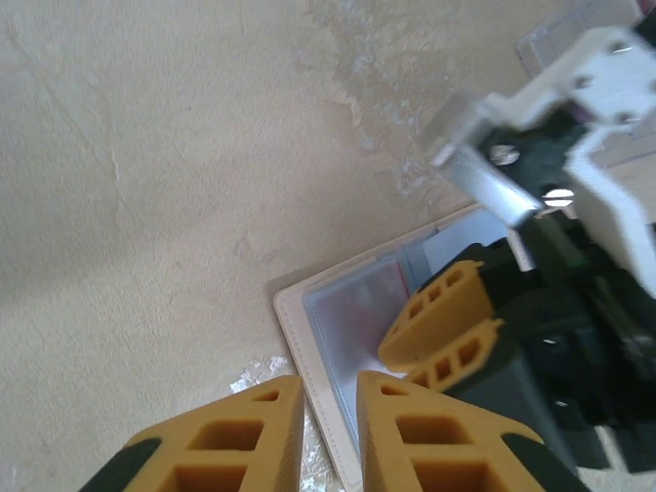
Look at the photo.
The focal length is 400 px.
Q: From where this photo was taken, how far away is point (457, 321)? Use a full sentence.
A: Relative to the camera, point (457, 321) sits at a depth of 172 millimeters.
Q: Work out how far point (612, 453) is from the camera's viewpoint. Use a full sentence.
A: The image puts point (612, 453) at a depth of 130 millimeters.
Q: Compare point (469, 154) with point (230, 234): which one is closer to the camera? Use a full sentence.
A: Between point (469, 154) and point (230, 234), the one more in the foreground is point (469, 154).
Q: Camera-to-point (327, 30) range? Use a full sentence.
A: Point (327, 30) lies at roughly 198 millimeters from the camera.
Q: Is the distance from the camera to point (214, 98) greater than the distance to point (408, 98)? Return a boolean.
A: false
